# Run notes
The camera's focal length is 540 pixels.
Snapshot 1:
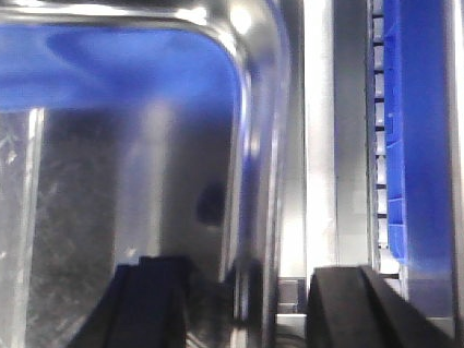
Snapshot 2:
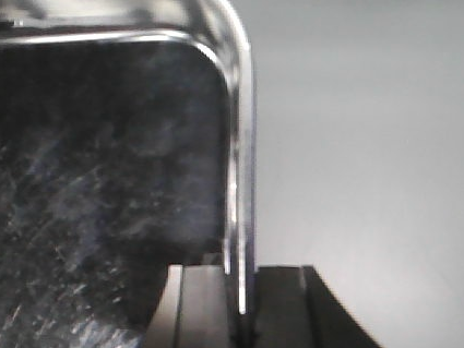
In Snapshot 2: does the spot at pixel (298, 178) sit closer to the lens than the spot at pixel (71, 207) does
no
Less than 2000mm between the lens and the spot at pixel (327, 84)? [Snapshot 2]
yes
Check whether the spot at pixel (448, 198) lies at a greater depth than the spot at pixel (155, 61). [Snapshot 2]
yes
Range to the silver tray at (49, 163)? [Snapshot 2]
I'd estimate 189mm.
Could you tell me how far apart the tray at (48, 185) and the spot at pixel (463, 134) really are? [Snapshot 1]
Approximately 102mm.
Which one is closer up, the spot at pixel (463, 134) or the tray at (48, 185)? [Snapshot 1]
It's the spot at pixel (463, 134).
